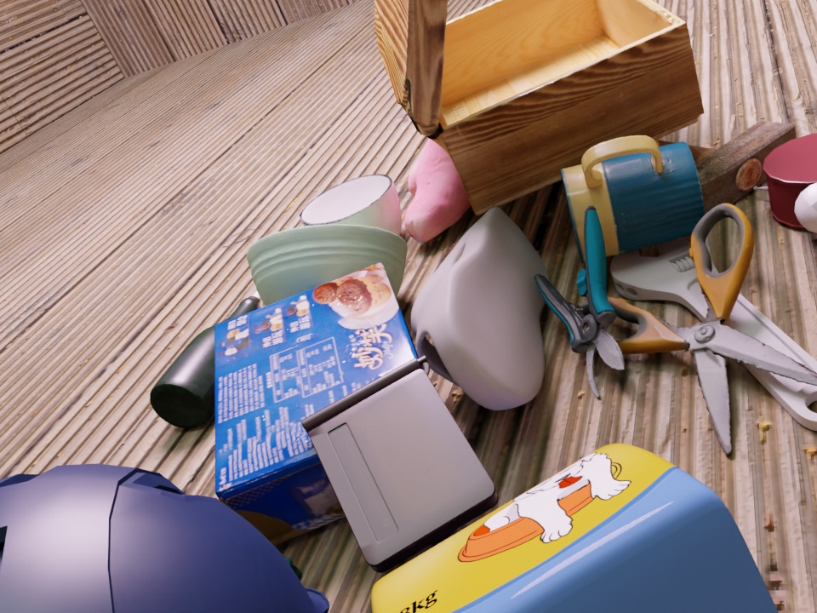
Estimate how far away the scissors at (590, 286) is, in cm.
60.6
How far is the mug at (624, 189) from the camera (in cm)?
64.8
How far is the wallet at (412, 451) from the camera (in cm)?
48.8
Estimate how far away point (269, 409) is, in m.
0.572
